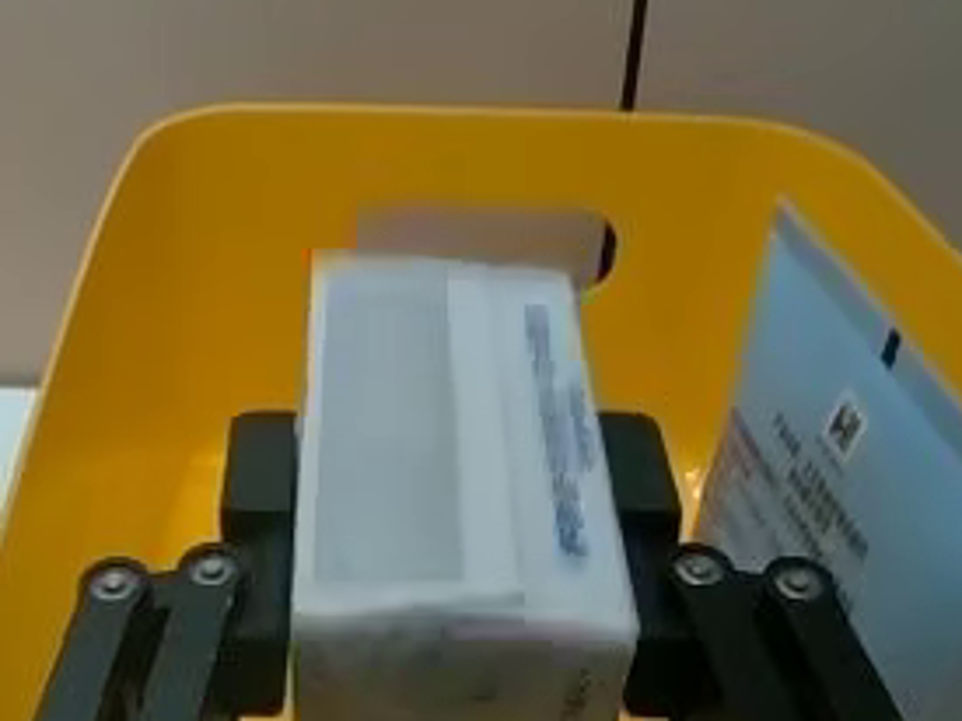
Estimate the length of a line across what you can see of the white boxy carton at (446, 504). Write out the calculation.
Actual span ≈ 3.5 cm
Opposite edges: (299, 504), (613, 504)
Apparent span = 613 − 299 = 314 px
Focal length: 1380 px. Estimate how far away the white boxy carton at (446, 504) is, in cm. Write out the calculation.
Distance from the camera = focal length × actual span ÷ apparent span = 1380 × 3.5 ÷ 314 = 15.4 cm
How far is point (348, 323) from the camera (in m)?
0.168
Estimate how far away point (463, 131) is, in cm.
39.1
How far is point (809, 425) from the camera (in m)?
0.195
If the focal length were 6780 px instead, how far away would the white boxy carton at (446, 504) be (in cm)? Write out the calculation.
Distance from the camera = focal length × actual span ÷ apparent span = 6780 × 3.5 ÷ 314 = 75.6 cm
